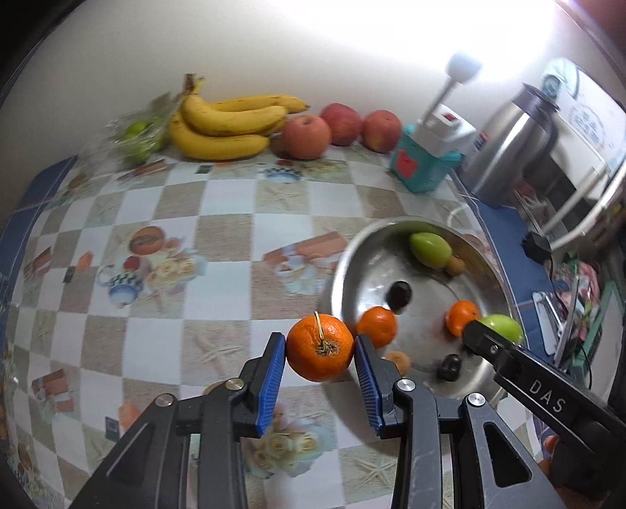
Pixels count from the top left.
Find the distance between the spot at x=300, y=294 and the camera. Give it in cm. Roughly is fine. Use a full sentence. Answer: The spot at x=300, y=294 is at a depth of 23 cm.
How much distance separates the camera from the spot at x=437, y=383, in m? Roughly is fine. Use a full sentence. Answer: The distance between the lens and the spot at x=437, y=383 is 0.21 m.
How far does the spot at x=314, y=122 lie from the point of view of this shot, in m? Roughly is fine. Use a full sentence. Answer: The range from the camera to the spot at x=314, y=122 is 0.29 m.
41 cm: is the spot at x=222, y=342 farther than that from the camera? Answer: no
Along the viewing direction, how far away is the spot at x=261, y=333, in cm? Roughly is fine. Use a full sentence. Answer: Looking through the camera, the spot at x=261, y=333 is about 21 cm away.
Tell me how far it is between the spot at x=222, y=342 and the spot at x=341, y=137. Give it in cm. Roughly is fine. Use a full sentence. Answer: Measured point to point, the spot at x=222, y=342 and the spot at x=341, y=137 are 35 cm apart.
